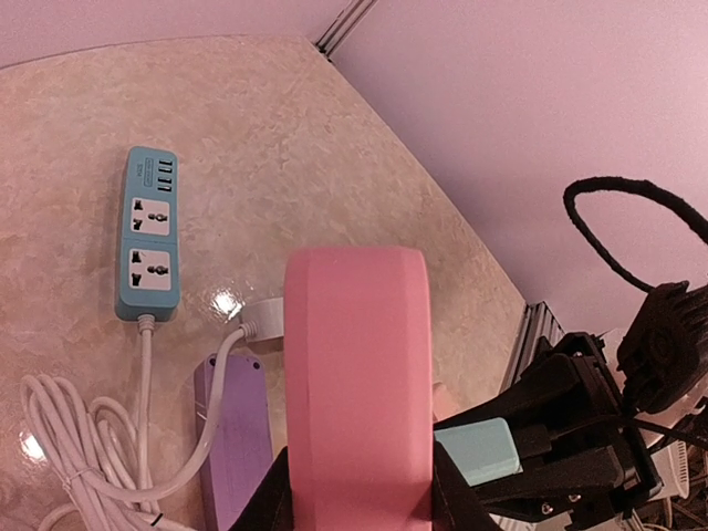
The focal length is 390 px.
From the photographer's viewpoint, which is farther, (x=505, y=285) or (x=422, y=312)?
(x=505, y=285)

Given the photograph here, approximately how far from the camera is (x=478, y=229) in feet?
2.617

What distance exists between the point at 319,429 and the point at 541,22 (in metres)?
0.753

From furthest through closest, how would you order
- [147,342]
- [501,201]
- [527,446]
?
[501,201] → [147,342] → [527,446]

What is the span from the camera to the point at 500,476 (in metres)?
0.134

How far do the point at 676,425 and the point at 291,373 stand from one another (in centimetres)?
18.2

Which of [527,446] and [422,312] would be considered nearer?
[422,312]

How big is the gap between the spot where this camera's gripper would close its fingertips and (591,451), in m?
0.113

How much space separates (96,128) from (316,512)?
1.332 ft

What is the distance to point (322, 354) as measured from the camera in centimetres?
7.8

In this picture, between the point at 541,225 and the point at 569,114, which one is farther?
the point at 541,225

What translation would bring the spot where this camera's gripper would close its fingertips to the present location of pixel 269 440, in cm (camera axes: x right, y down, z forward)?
(-6.5, 8.0, 17.4)

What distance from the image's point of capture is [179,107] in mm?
406

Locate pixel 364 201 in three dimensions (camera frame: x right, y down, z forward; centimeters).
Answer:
(1.3, -9.0, 54.1)

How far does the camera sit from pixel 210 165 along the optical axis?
1.304 feet

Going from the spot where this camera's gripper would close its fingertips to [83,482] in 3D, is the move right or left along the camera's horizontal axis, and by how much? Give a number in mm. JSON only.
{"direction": "left", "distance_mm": 147}

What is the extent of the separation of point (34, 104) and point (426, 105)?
680 mm

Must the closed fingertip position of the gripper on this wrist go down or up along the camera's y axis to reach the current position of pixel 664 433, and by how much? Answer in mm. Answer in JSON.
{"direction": "down", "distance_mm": 27}

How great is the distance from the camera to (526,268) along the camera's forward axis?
2.544 feet

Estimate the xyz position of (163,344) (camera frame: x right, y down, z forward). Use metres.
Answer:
(-0.153, 0.062, 0.282)

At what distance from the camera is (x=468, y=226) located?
0.723 m

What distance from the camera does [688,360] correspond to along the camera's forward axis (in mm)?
99

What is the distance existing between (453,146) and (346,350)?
0.749 metres

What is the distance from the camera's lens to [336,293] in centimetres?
8.2

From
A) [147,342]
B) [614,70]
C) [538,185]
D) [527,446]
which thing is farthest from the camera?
[538,185]

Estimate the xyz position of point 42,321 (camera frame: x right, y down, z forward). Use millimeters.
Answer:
(-232, 41, 223)

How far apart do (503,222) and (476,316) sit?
26.7 cm
